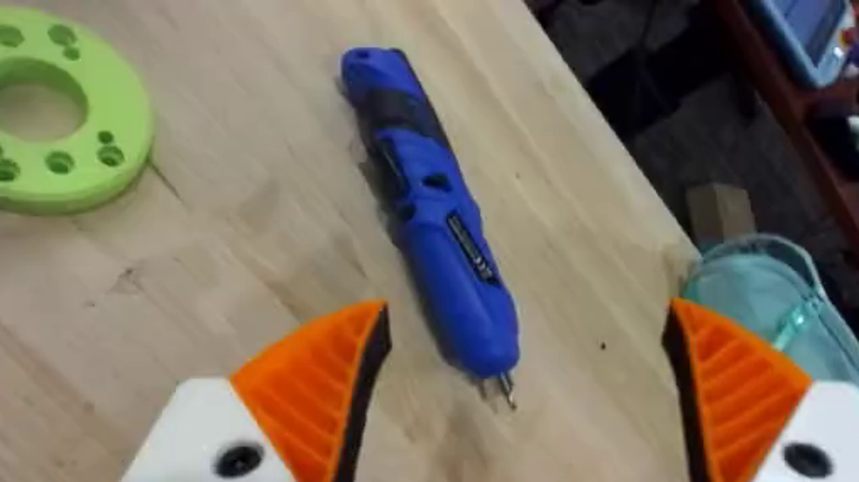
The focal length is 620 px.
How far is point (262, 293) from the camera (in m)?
0.18
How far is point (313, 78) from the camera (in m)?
0.18
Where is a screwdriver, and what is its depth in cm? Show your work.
Pixel: (435, 208)
Opposite edges: (370, 47), (495, 378)
Size in the image = √((495 - 370)² + (378 - 47)²) = 354 px
Actual size ≈ 11.6 cm
Distance = focal length · actual size / size in the image = 620 · 11.6 / 354 = 20.3 cm
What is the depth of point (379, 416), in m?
0.21
